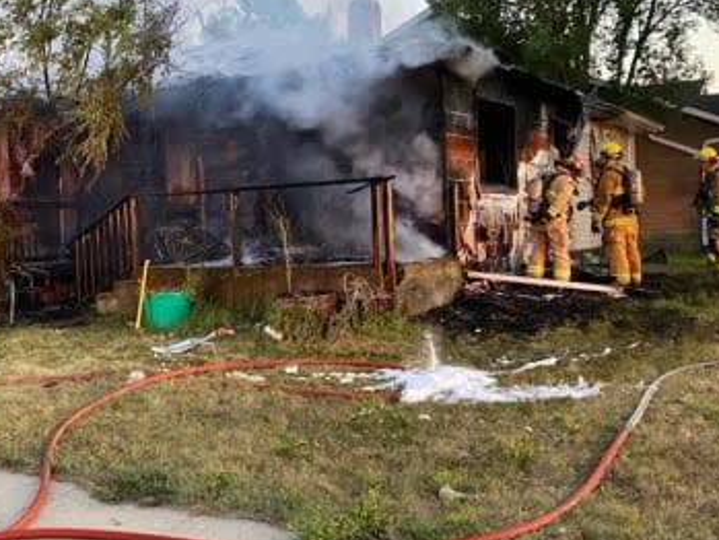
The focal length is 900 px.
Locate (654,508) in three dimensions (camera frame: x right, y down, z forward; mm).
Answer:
(1214, 991, 3950)

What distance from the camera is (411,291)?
31.5ft

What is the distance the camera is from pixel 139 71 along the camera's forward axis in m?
10.3

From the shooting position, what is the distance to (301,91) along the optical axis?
11.5 m

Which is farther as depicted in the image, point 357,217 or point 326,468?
point 357,217

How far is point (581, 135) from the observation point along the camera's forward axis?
1708 centimetres

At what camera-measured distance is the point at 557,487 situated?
421 centimetres

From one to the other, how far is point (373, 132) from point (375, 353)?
428 cm

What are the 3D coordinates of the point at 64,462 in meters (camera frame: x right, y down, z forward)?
(-1.56, 1.02, 4.65)

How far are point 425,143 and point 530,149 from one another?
348 cm

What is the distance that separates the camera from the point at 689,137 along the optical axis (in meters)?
29.5

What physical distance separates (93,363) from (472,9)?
14.9m

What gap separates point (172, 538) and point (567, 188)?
824 cm

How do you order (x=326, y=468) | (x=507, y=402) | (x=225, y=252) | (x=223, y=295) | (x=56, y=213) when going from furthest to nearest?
(x=56, y=213) > (x=225, y=252) > (x=223, y=295) > (x=507, y=402) > (x=326, y=468)

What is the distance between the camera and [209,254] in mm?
12013

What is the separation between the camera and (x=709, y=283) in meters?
11.5

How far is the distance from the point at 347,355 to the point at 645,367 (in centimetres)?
238

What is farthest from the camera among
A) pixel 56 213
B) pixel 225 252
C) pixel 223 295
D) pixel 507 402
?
pixel 56 213

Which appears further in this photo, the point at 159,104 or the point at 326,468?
the point at 159,104

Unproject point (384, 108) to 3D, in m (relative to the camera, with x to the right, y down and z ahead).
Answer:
(0.29, -2.01, 11.34)

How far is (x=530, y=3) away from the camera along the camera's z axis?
19.5 metres

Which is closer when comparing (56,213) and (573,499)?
(573,499)

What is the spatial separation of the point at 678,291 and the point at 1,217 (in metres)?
7.99
